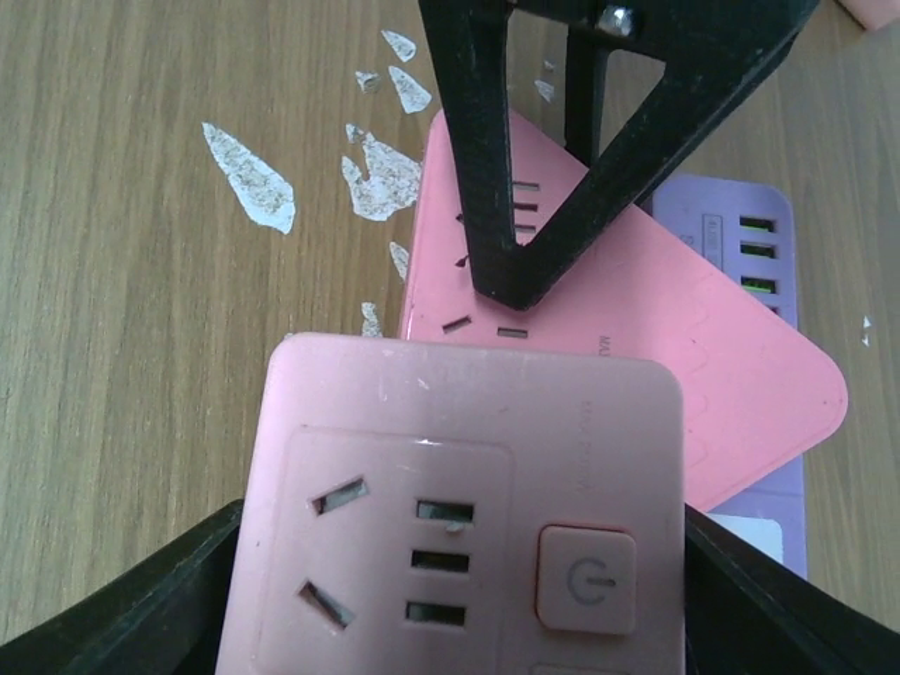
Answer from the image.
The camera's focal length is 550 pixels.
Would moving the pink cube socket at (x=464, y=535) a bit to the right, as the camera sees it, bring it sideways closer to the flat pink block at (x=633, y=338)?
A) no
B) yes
B
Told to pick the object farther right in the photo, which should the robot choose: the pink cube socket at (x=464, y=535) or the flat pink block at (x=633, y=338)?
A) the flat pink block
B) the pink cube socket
A
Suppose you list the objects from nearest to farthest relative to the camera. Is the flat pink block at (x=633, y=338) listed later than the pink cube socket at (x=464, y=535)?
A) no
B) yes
B
